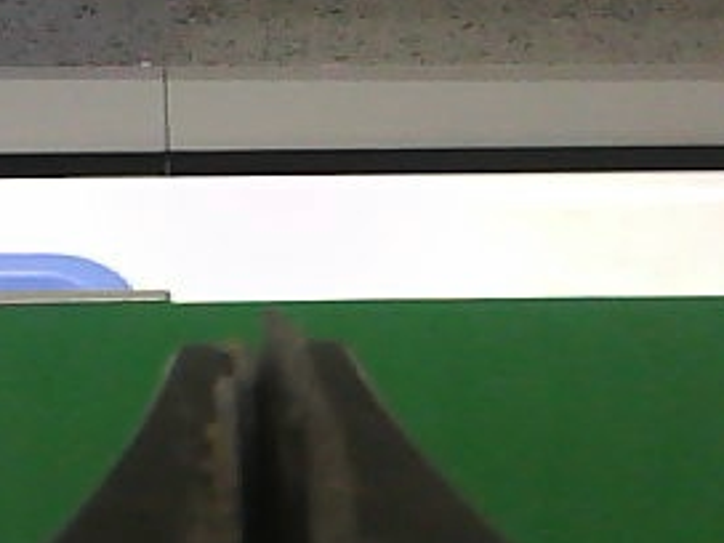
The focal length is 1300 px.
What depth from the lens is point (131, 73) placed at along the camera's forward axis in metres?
0.561

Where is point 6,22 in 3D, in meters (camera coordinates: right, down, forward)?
(-0.150, -0.105, 0.536)

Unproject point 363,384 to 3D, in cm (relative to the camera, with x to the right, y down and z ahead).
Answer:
(0.0, 0.9, 10.9)

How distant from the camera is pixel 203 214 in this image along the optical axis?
0.557 meters

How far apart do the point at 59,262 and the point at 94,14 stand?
0.396 feet

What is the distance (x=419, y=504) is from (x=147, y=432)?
2.3cm

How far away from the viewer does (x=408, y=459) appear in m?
0.097

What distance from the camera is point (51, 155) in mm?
588

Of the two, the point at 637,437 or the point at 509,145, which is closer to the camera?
the point at 637,437

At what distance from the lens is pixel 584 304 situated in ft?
1.336

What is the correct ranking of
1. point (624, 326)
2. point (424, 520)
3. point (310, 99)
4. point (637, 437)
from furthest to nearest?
1. point (310, 99)
2. point (624, 326)
3. point (637, 437)
4. point (424, 520)

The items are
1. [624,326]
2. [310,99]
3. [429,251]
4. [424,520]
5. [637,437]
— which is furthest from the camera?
[310,99]

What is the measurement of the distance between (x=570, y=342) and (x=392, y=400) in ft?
0.194

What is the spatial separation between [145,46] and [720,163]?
26.7 cm

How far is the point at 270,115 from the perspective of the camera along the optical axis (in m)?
0.582

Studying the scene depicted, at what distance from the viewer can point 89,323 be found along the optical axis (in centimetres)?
38.8

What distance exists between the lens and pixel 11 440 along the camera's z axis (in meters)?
0.350

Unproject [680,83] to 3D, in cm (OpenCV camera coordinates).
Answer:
(14.0, -8.3, 58.5)

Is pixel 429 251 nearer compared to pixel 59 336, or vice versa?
pixel 59 336

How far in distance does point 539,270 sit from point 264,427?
41.6 cm

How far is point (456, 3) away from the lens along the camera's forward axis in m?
0.546

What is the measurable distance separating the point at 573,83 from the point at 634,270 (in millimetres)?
98

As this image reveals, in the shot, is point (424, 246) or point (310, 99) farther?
point (310, 99)
